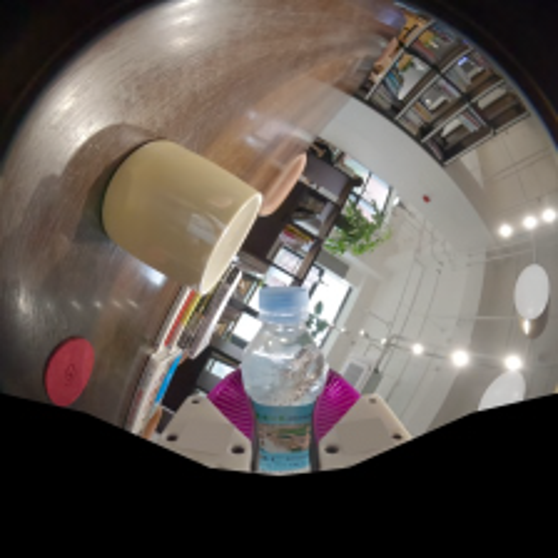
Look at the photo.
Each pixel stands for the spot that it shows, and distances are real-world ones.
### Please compute the straight-line distance between point (250,255) and point (190,230).
I get 5.0 ft.

### For point (250,255) and point (459,237), whose distance to the camera is larger?
Point (459,237) lies farther out.

### how far away is point (260,265) from the camera in this shot
5.4 ft.

### How far does point (402,173) sit from point (459,237)?
It comes to 5.3 ft.

### Camera-to-point (315,133) range?
About 2.6 ft from the camera.

### depth from camera for point (190,230)
Roughly 0.3 ft from the viewpoint.

